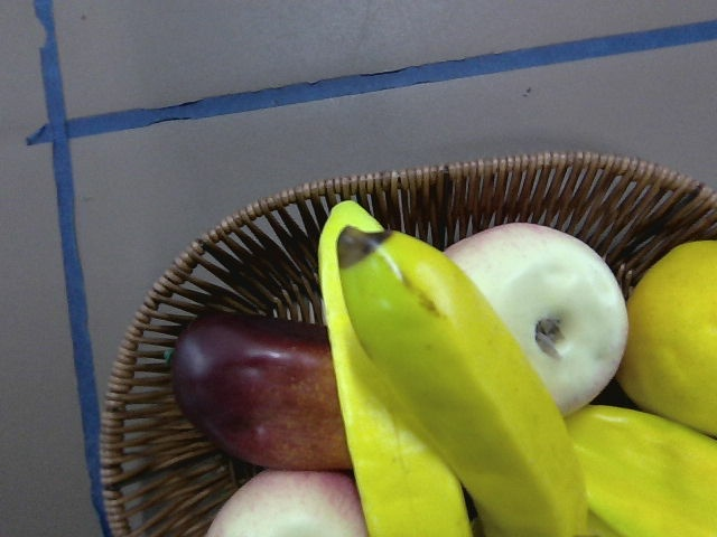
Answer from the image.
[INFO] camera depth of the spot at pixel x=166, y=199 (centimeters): 26.6
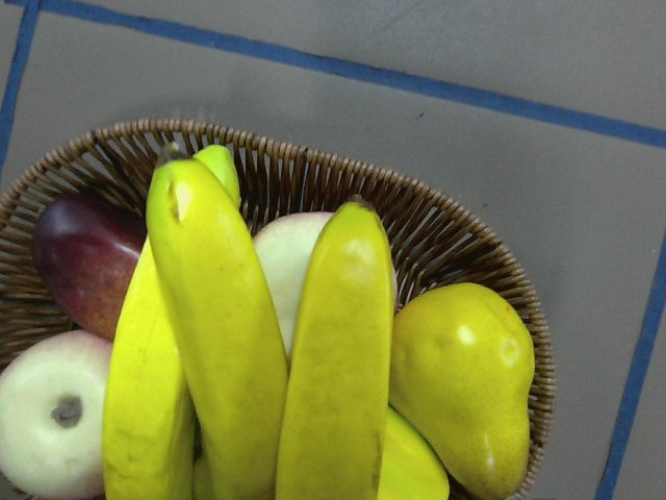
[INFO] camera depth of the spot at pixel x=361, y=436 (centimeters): 17.3
